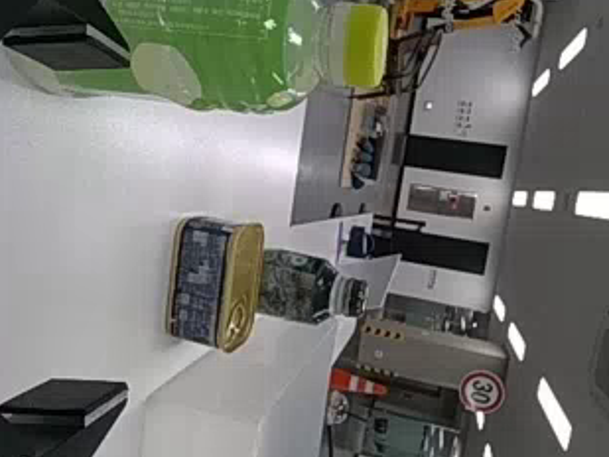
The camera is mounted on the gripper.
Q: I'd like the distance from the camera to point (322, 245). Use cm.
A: About 125.6 cm.
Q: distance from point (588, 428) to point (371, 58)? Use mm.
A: Close to 4939 mm.
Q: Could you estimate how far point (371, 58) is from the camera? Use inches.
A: Its depth is about 6.5 in.
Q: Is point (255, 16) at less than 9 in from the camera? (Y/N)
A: Y.
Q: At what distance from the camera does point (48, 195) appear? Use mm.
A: It's about 219 mm away.
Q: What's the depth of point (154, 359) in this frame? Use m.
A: Estimated at 0.330 m.
